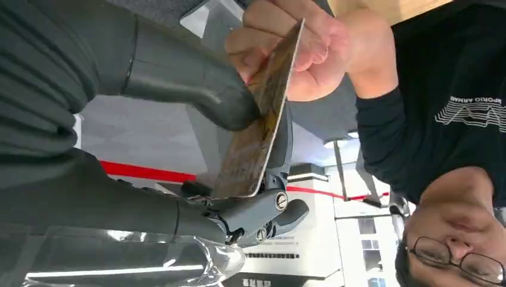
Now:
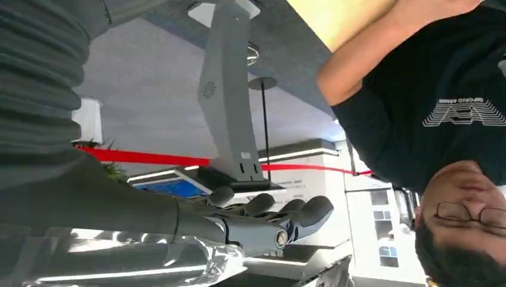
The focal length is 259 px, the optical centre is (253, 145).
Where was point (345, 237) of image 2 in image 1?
[336, 266]
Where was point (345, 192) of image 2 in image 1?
[335, 219]
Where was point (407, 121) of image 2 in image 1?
[421, 122]
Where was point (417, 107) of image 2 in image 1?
[432, 107]
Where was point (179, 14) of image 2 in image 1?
[172, 23]
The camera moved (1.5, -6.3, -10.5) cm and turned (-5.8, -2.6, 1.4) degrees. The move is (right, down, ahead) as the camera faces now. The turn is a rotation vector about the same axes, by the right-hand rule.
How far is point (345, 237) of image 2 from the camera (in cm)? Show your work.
Same point in image 1: (336, 266)
Lens distortion: small
Corrected for the turn = (336, 266) rotated by (5.8, 2.6, -1.4) degrees = (348, 235)
Parallax in x = 348 - 345 = 3 px, too small to triangulate
Depth ~ 542.6 cm
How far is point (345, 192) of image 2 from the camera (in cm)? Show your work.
Same point in image 1: (335, 219)
Lens distortion: small
Corrected for the turn = (335, 219) rotated by (5.8, 2.6, -1.4) degrees = (348, 190)
Parallax in x = 348 - 345 = 3 px, too small to triangulate
Depth ~ 565.8 cm
